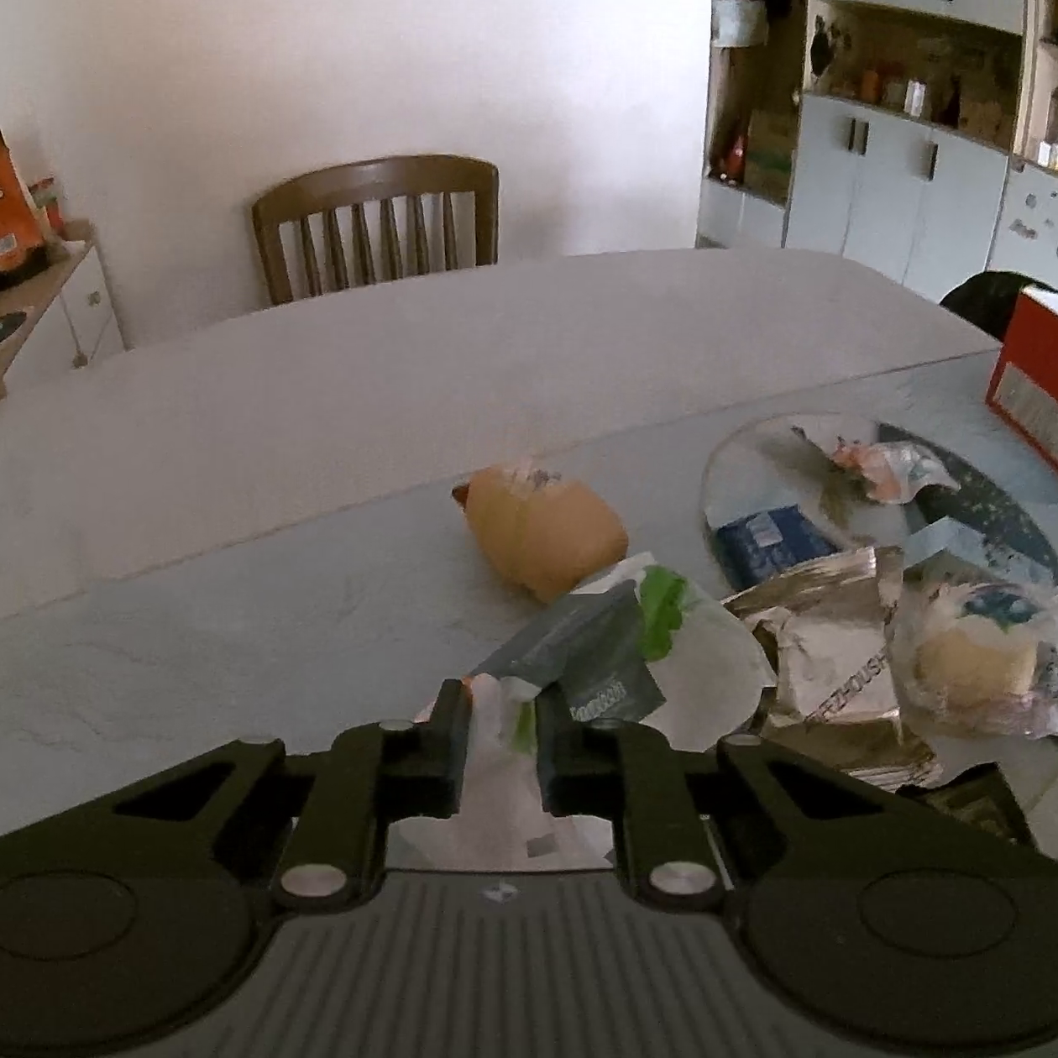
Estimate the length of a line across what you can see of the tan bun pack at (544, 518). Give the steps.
Real span ≈ 5.1 cm
Opposite edges: (483, 556), (592, 489)
Span in the image = √((592 - 483)² + (556 - 489)²) = 128 px
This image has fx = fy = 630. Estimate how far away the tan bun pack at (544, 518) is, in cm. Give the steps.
Distance from the camera = focal length × real span / span in the image = 630 × 5.1 / 128 = 25.1 cm
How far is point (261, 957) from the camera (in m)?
0.046
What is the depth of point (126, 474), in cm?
34.4
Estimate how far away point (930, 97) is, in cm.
151.6
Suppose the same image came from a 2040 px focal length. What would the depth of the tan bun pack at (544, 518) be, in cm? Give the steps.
Distance from the camera = focal length × real span / span in the image = 2040 × 5.1 / 128 = 81.3 cm
